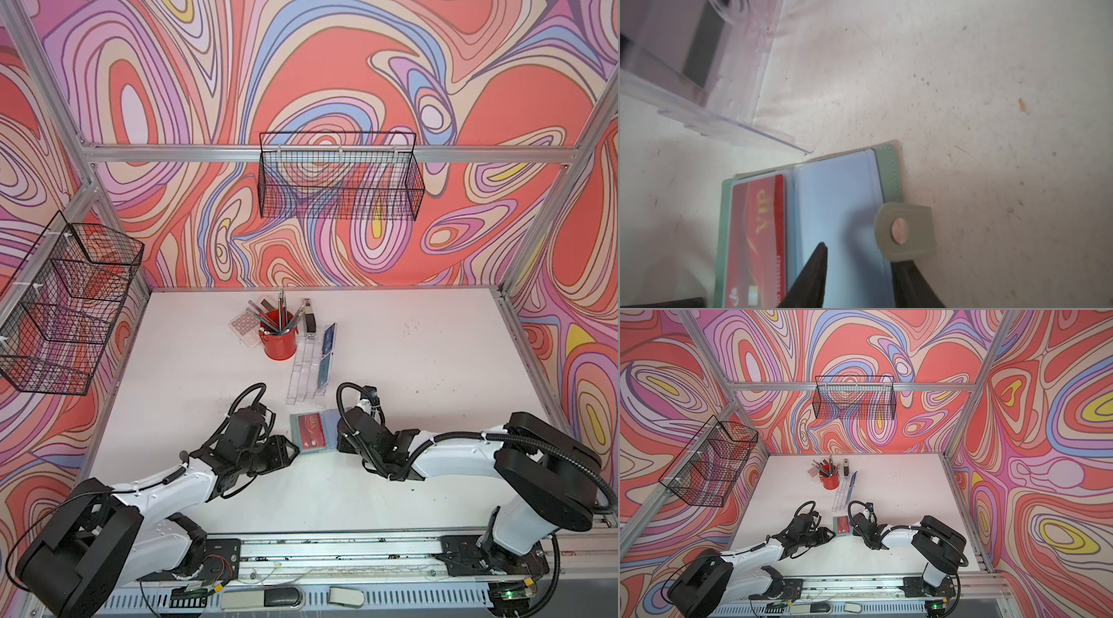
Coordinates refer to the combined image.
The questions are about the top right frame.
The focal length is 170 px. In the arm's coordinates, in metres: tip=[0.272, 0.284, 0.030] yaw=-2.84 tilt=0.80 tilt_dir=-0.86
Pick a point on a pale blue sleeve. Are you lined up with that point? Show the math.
Pale blue sleeve: pixel (838, 202)
Spot straight below the gripper: (864, 245)
Error right in the picture ≈ -0.020 m
Error up in the picture ≈ 0.024 m
Picture right, in the arm's axes = (cos(yaw), sin(yaw)) = (cos(-2.84), sin(-2.84)) = (-0.955, -0.297)
Picture up, in the arm's axes = (-sin(yaw), cos(yaw)) = (0.297, -0.955)
Move = error right × picture right + error up × picture up = -0.020 × (-0.955, -0.297) + 0.024 × (0.297, -0.955) = (0.026, -0.017) m
Target = tip + move = (0.272, 0.284) + (0.026, -0.017) = (0.298, 0.267) m
Length of the move = √(0.026² + (-0.017)²) = 0.031 m
Lined up (within 0.02 m)? 0.031 ≥ 0.02, so no
